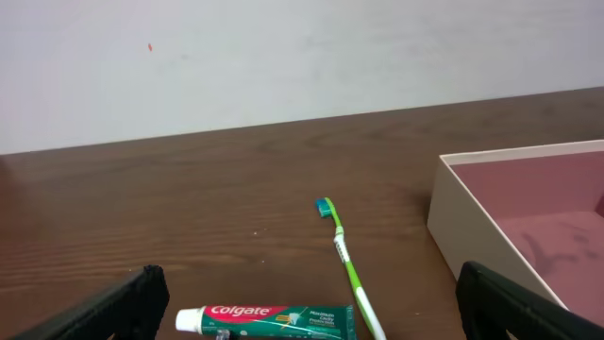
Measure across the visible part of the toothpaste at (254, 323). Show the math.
Actual size ≈ 14.8 cm
Opposite edges: (176, 323), (353, 323)
Size in the image = 353 − 176 = 177 px
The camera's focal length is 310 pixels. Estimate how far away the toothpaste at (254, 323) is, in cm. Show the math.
Depth = focal length × actual size / size in the image = 310 × 14.8 / 177 = 25.9 cm
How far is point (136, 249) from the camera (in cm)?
35.3
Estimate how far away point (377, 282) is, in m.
0.29
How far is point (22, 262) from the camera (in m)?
0.35
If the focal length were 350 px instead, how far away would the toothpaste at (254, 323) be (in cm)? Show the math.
Depth = focal length × actual size / size in the image = 350 × 14.8 / 177 = 29.3 cm
